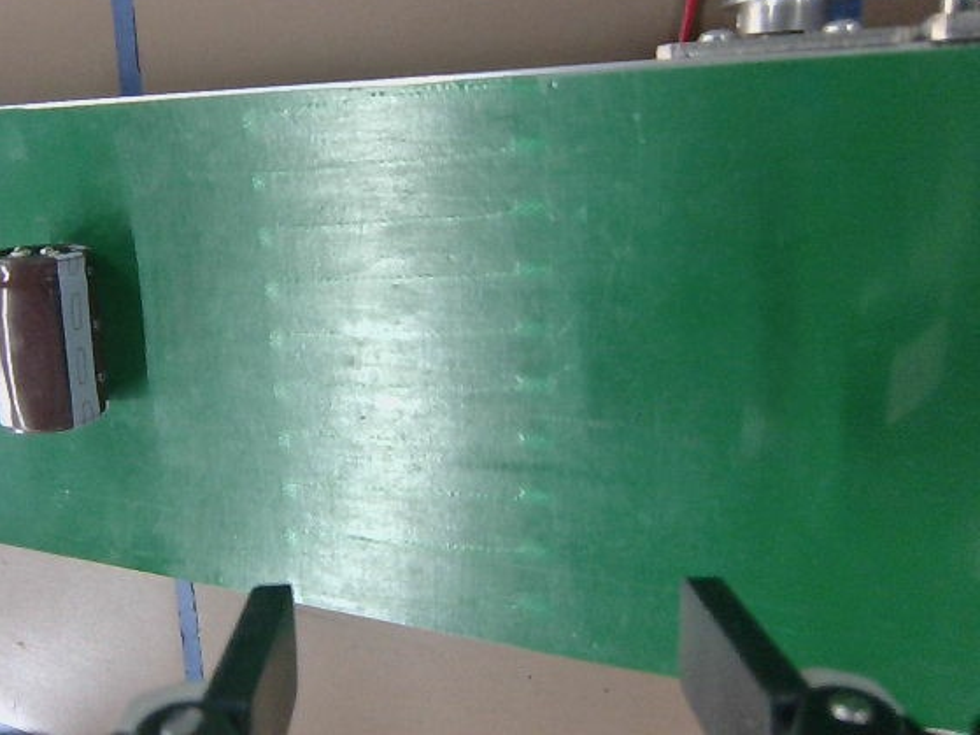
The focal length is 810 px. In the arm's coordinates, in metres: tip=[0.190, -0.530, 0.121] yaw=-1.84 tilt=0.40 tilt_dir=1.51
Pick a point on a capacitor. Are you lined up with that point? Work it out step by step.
Capacitor: pixel (39, 295)
Going straight down, the gripper lands at: (551, 505)
Error right in the image ≈ -0.146 m
Error up in the image ≈ 0.052 m
Image right, in the arm's axes = (cos(yaw), sin(yaw)) = (cos(-1.84), sin(-1.84)) = (-0.266, -0.964)
Image up, in the arm's axes = (-sin(yaw), cos(yaw)) = (0.964, -0.266)
Move = error right * image right + error up * image up = -0.146 * (-0.266, -0.964) + 0.052 * (0.964, -0.266) = (0.089, 0.127) m
Goal = tip + move = (0.190, -0.530) + (0.089, 0.127) = (0.279, -0.403) m
Length of the move = sqrt(0.089^2 + 0.127^2) = 0.155 m
Lined up (within 0.02 m)? 0.155 >= 0.02, so no
